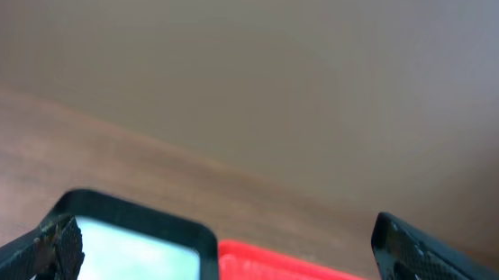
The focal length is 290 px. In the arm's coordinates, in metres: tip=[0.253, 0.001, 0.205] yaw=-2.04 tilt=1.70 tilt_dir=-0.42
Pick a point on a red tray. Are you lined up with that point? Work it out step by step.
Red tray: pixel (254, 267)
Going straight down, the gripper lands: below the image
Gap right in the image ≈ 0.131 m
Gap up in the image ≈ 0.235 m
Image right, in the arm's axes = (cos(yaw), sin(yaw)) = (cos(-2.04), sin(-2.04)) = (-0.452, -0.892)
Image up, in the arm's axes = (-sin(yaw), cos(yaw)) = (0.892, -0.452)
Move = gap right × image right + gap up × image up = 0.131 × (-0.452, -0.892) + 0.235 × (0.892, -0.452) = (0.150, -0.223) m
New position = tip + move = (0.253, 0.001) + (0.150, -0.223) = (0.403, -0.222) m
Length of the move = √(0.150² + (-0.223)²) = 0.269 m
Lined up (within 0.02 m)? 0.269 ≥ 0.02, so no
